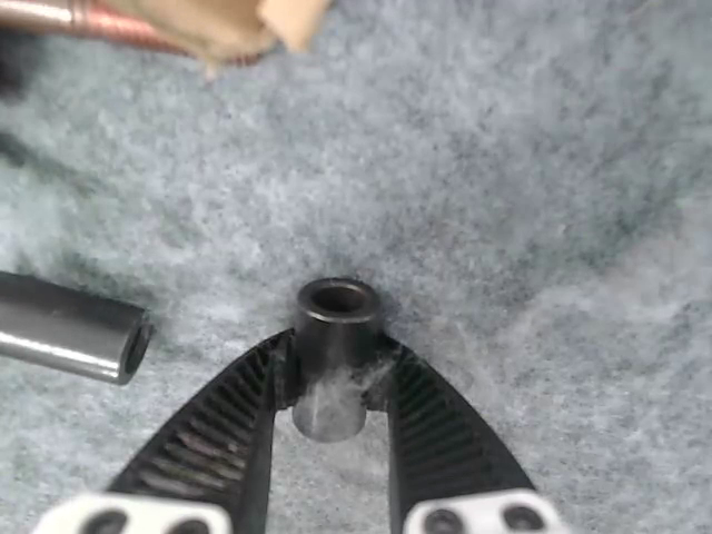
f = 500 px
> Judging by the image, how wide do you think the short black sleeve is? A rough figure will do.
21 millimetres
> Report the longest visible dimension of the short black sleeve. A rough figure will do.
37 millimetres
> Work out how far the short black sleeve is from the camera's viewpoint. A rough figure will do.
108 millimetres
